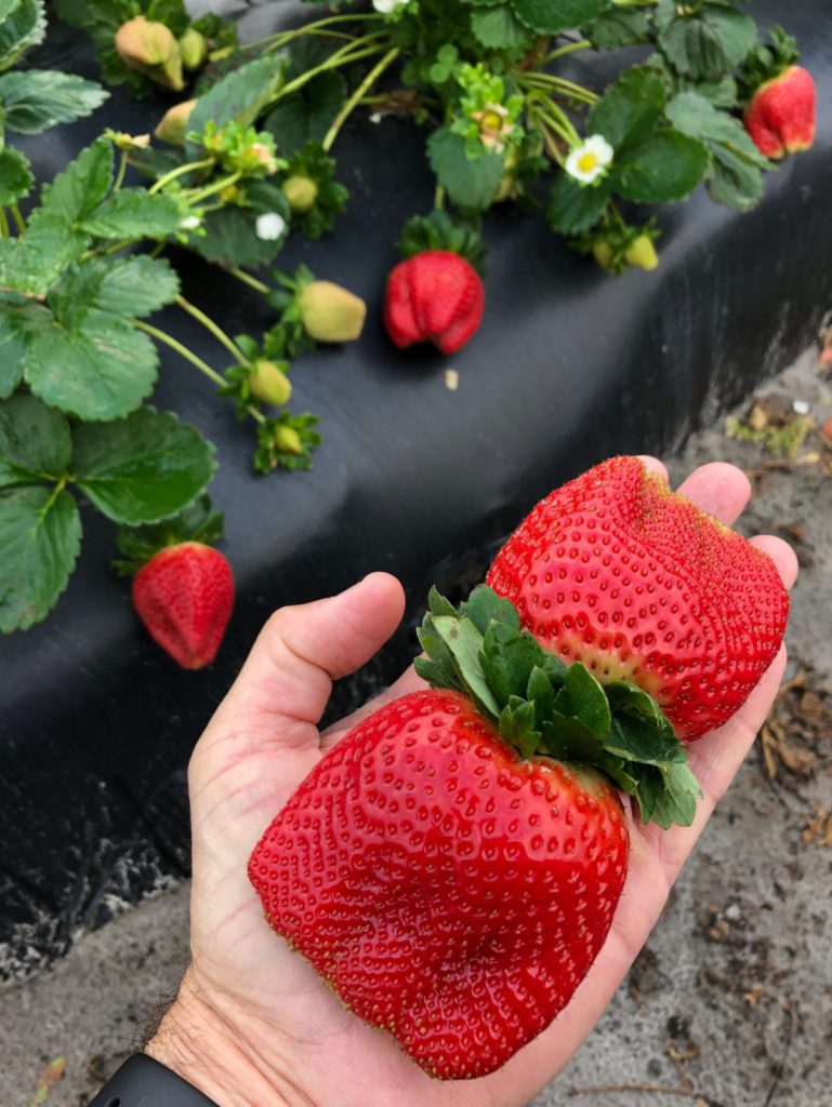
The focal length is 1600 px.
Prompt: Quick one: the spot at (766, 798) or the unripe green strawberry near (150, 51), which is farther out from the camera?
[a] the unripe green strawberry near (150, 51)
[b] the spot at (766, 798)
Response: b

Prompt: I'd like the distance from the camera to the spot at (318, 491).
[a] 51.2 centimeters
[b] 115.6 centimeters
[c] 34.1 centimeters
[d] 76.9 centimeters
Response: d

Prompt: Which one is farther, camera-wise: the spot at (783, 254) or the green leaf near (141, 465)?
[a] the green leaf near (141, 465)
[b] the spot at (783, 254)
Response: b

